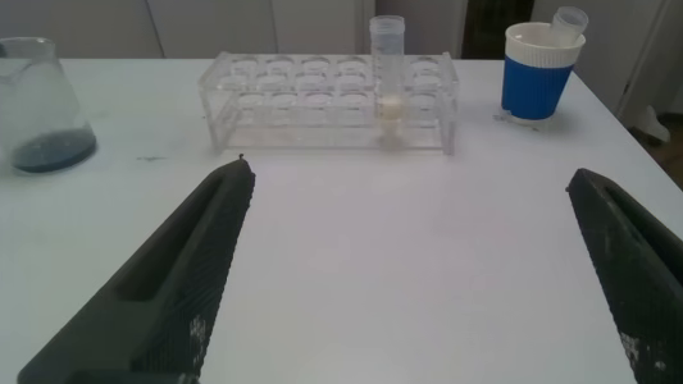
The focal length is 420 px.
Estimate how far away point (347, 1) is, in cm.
104.4
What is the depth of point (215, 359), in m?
0.25
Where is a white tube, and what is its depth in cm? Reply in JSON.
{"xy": [388, 80], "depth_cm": 38.4}
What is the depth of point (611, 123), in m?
0.46
